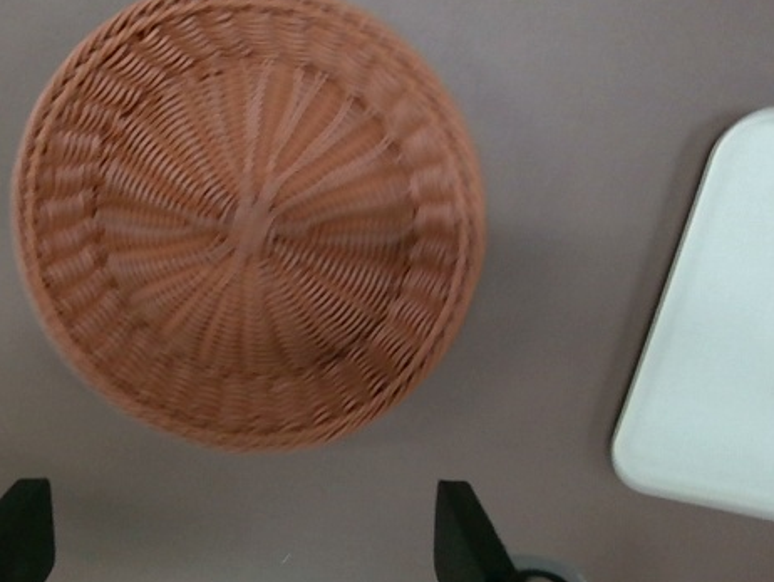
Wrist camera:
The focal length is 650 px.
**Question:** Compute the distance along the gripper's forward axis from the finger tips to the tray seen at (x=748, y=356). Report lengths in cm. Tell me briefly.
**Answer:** 26.9 centimetres more.

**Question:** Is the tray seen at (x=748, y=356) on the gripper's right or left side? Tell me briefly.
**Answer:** Right, I think.

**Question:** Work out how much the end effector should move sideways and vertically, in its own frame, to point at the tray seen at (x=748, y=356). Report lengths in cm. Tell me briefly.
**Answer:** Shift 31.9 centimetres to the right and 4.4 centimetres down.

